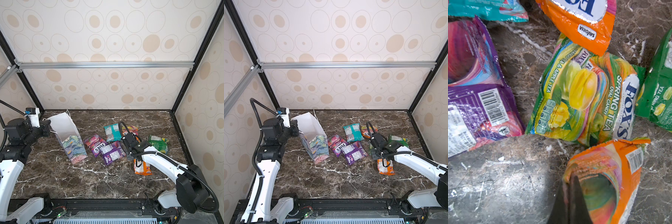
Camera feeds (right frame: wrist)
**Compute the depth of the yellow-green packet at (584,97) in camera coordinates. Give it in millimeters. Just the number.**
151

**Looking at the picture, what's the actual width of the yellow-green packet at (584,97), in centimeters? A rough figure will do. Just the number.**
13

